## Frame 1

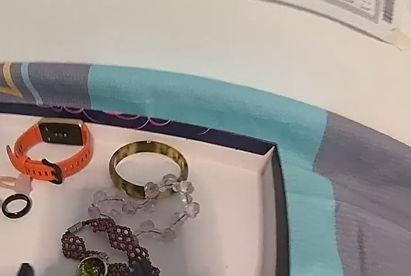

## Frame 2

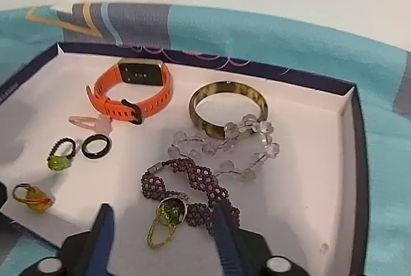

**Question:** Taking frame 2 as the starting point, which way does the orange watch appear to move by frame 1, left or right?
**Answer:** left

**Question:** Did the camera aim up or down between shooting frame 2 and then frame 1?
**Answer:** up

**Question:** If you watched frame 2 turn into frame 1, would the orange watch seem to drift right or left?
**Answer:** left

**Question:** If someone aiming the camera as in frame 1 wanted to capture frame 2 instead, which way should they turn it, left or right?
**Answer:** left

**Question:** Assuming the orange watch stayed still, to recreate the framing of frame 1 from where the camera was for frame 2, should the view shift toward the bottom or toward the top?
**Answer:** toward the top

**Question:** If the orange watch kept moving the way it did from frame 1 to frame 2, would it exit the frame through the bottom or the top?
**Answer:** the top

